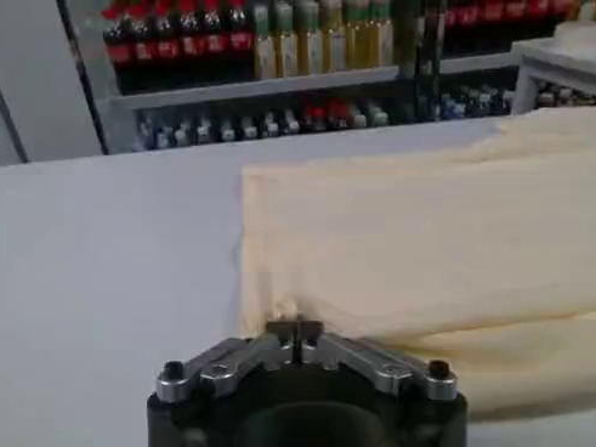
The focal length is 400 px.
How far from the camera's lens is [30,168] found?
515 mm

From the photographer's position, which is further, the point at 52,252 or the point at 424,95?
the point at 424,95

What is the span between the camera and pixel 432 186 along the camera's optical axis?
405mm

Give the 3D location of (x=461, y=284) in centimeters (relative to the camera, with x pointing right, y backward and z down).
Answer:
(10.9, -27.6, 4.1)

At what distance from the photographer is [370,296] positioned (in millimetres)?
269

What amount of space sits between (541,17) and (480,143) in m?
1.084

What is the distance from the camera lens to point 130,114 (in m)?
1.405

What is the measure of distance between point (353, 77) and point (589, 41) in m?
0.568

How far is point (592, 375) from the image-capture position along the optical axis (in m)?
0.210

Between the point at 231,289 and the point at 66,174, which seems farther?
the point at 66,174

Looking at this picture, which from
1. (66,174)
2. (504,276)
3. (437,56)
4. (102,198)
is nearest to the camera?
(504,276)

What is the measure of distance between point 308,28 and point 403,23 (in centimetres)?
27.3

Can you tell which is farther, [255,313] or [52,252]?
[52,252]

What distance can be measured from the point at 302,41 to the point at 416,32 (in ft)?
1.051

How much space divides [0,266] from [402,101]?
1204 millimetres

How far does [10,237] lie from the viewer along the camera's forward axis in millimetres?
362

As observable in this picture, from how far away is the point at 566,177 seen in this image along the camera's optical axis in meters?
0.403

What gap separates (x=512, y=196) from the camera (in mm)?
379

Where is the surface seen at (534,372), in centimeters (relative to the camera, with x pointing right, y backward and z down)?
(12.0, -21.1, 7.6)

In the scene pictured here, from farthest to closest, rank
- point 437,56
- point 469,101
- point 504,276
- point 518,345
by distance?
point 469,101 → point 437,56 → point 504,276 → point 518,345

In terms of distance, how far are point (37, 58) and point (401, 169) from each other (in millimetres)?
1763

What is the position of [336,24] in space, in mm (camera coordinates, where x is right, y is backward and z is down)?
(112, -1190, -583)

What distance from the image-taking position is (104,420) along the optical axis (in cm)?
19.7
